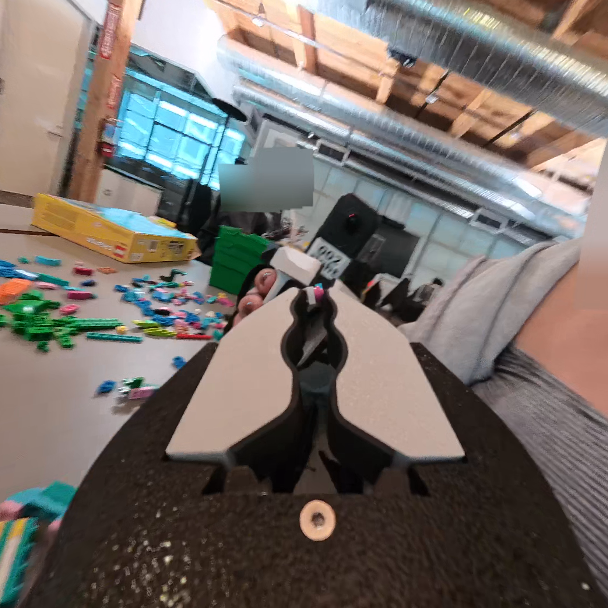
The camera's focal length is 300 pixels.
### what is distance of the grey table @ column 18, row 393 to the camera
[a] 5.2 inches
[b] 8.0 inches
b

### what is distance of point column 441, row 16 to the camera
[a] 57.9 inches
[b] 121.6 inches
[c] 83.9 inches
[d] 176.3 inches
c

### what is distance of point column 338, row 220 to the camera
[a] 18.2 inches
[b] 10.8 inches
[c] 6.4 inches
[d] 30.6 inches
b

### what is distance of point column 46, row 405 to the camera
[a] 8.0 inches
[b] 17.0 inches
a

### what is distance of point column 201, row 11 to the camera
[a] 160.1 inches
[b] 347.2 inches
a

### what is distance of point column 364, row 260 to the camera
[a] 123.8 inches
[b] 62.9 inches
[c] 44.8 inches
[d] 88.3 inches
a

